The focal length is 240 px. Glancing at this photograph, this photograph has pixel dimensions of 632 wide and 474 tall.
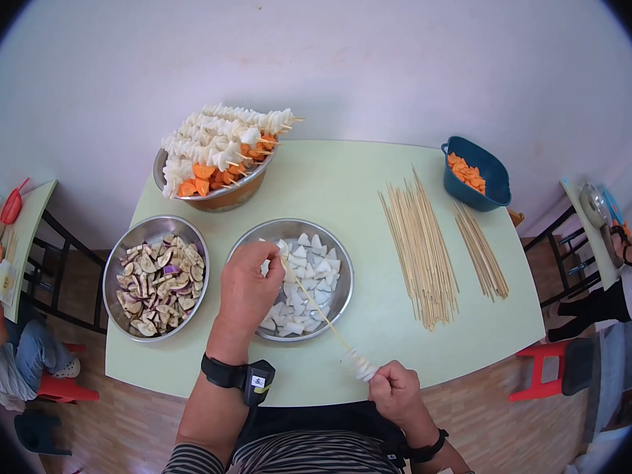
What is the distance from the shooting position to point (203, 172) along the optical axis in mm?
341

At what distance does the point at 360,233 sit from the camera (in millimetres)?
477

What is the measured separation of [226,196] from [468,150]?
2.026 feet

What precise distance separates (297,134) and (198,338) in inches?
18.62

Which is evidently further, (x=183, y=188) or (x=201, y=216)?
(x=201, y=216)

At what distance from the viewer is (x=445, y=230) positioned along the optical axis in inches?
19.33

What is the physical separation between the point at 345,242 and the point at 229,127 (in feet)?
0.973

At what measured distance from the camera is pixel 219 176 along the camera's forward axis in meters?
0.393

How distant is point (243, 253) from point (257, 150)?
0.211 metres

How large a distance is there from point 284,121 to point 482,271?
20.10 inches

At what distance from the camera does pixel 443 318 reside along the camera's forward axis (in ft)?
1.290

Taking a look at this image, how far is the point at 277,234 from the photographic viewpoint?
45.3cm

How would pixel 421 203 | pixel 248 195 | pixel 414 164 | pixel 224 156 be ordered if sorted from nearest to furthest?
1. pixel 224 156
2. pixel 248 195
3. pixel 421 203
4. pixel 414 164

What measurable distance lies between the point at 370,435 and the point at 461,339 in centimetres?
27.0

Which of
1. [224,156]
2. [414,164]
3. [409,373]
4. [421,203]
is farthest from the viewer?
[414,164]

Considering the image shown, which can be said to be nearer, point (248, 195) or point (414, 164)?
point (248, 195)

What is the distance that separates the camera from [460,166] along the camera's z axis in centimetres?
54.6

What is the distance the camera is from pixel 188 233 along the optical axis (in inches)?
17.63

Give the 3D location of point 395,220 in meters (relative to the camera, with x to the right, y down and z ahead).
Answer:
(0.167, -0.034, 0.492)

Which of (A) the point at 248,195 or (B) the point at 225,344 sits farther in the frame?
(A) the point at 248,195

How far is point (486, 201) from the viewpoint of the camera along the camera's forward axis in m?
0.476

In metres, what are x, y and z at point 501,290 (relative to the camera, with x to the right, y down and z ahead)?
(0.411, 0.120, 0.414)

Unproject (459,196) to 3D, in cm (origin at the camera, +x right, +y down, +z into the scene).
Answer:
(35.6, -9.9, 52.3)
